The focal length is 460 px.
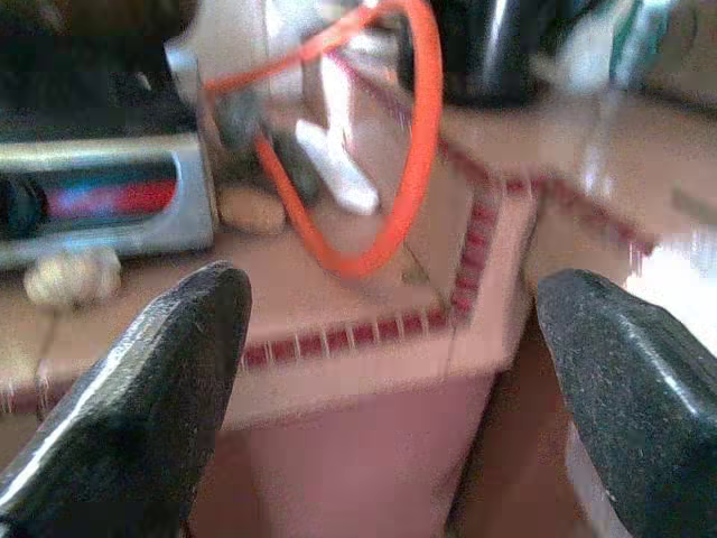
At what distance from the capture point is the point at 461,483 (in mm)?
671

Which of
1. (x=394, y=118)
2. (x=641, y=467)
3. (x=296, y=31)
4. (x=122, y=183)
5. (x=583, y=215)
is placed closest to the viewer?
(x=641, y=467)

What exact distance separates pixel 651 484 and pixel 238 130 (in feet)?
1.55

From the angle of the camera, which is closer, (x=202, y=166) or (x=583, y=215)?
(x=583, y=215)

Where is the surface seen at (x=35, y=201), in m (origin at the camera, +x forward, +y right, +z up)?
(0.316, -0.231, 0.045)

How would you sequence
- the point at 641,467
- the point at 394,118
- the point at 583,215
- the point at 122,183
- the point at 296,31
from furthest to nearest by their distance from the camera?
the point at 296,31, the point at 394,118, the point at 122,183, the point at 583,215, the point at 641,467

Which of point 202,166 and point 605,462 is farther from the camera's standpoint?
point 202,166

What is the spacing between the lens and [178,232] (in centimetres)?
35.4

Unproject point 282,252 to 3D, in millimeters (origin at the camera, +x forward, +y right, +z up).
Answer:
(397, -68, 10)

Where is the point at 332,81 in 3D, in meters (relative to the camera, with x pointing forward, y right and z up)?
(0.594, -0.036, 0.243)

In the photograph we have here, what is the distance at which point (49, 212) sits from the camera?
0.32 meters

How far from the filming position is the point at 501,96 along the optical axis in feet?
1.33

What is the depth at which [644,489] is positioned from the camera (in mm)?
66

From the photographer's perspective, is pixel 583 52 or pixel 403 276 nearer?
pixel 403 276

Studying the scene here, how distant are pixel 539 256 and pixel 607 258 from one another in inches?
2.26

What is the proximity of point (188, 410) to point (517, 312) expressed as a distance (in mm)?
332

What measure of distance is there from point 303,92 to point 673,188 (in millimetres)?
583

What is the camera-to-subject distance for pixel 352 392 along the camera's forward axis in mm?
352

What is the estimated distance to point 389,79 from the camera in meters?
0.50

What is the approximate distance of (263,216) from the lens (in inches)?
16.29

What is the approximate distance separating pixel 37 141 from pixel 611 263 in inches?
15.72

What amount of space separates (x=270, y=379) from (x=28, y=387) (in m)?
0.14

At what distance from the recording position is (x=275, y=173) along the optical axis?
447 millimetres
